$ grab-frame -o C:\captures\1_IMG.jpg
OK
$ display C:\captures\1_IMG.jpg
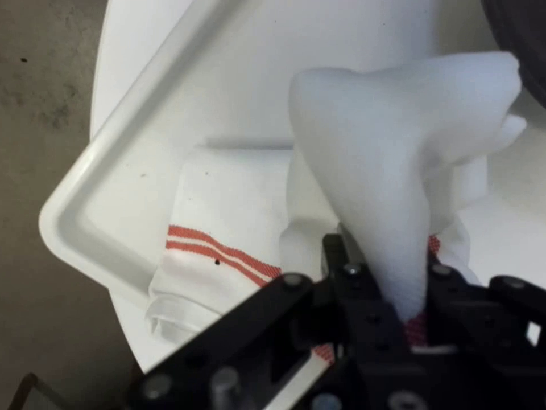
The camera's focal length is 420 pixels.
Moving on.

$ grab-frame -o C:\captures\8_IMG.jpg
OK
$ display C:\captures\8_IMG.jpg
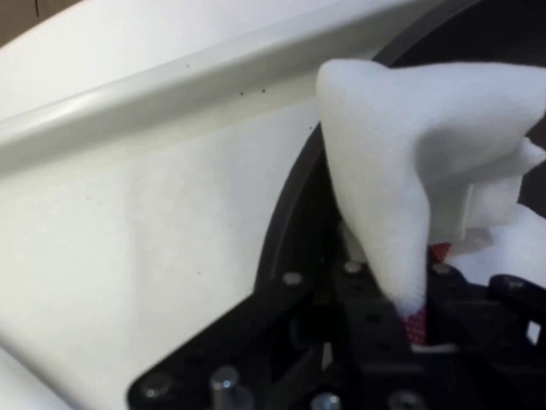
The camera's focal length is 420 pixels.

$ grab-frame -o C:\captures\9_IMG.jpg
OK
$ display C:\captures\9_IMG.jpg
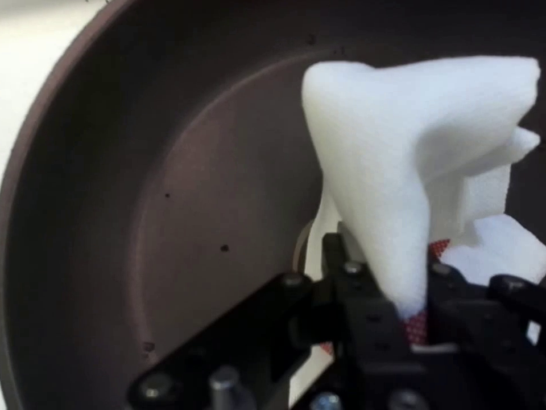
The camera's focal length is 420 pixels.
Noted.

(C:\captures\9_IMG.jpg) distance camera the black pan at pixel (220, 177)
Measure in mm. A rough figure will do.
225 mm
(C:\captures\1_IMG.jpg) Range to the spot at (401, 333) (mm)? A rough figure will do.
92 mm
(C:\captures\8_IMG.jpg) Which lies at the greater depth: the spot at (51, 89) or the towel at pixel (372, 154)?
The spot at (51, 89)
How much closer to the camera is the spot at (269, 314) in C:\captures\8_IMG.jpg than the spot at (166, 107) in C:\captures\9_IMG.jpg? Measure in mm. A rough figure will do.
118 mm
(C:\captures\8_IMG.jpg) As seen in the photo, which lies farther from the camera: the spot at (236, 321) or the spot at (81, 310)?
The spot at (81, 310)
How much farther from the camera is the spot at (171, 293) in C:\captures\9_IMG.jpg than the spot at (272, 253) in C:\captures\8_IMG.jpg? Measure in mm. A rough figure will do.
71 mm
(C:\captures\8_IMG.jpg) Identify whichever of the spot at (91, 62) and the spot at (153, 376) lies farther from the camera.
The spot at (91, 62)
